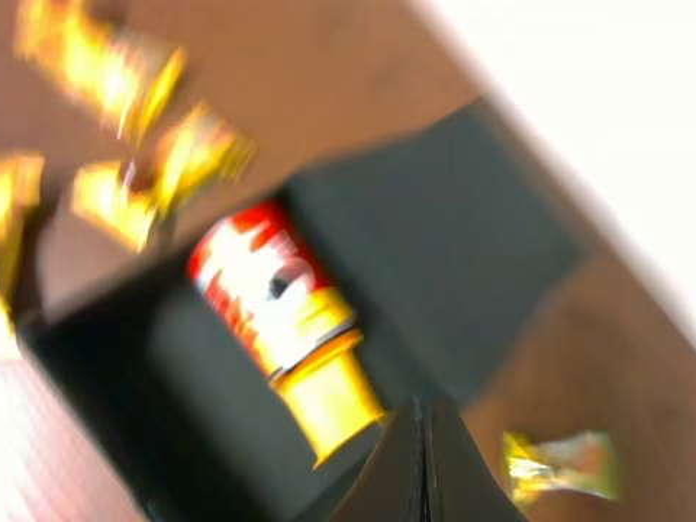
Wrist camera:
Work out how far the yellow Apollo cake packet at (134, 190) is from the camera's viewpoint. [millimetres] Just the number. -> 324
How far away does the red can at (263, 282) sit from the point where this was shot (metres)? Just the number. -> 0.296
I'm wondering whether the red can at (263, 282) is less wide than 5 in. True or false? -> True.
